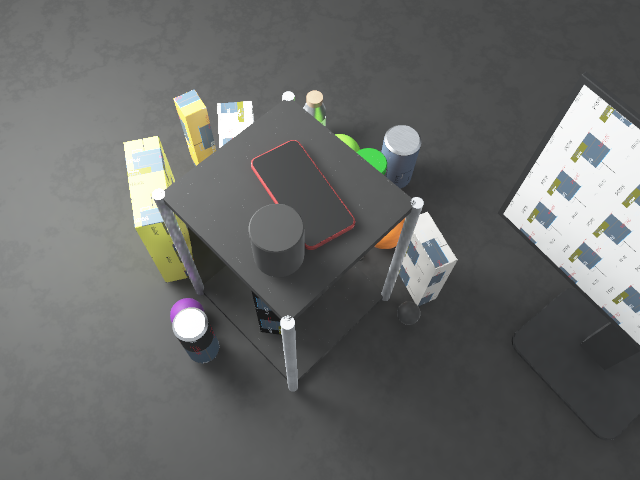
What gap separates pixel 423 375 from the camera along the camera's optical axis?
3.234 ft

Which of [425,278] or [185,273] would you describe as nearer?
[425,278]

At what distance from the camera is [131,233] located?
1.089m

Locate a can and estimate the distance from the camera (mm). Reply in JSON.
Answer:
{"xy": [401, 153], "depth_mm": 1035}

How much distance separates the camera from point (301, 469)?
91.7cm

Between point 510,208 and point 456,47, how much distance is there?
21.08 inches

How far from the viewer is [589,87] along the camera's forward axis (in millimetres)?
670

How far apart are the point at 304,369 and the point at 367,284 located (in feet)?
0.608

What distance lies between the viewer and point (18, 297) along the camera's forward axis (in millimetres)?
1030

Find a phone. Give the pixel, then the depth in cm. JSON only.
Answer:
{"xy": [303, 192], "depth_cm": 73.9}

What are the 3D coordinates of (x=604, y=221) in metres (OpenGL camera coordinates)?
(0.370, 0.024, -0.772)

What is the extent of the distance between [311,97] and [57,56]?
1.950 feet

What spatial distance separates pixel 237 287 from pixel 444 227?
1.306 ft

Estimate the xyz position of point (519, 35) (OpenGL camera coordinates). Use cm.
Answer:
(44.6, 45.7, -132.6)

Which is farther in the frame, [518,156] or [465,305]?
[518,156]

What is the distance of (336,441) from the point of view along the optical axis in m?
0.937

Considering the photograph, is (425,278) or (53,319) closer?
(425,278)

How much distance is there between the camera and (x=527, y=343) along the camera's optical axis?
3.292 feet

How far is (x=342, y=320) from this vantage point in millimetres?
1009
